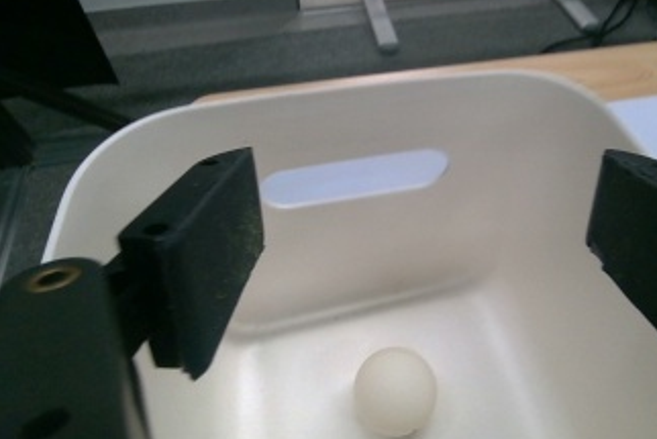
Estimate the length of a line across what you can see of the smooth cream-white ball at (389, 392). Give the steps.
Actual size ~ 4.2 cm
Edge pixels: (354, 392), (435, 392)
Size in the image = 435 - 354 = 81 px
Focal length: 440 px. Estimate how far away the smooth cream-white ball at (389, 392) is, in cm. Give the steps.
Depth = focal length * actual size / size in the image = 440 * 4.2 / 81 = 22.8 cm
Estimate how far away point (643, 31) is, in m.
1.71
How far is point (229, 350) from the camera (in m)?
0.25
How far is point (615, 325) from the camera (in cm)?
19.1
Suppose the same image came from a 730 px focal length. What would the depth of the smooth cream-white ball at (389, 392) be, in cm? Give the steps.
Depth = focal length * actual size / size in the image = 730 * 4.2 / 81 = 37.9 cm
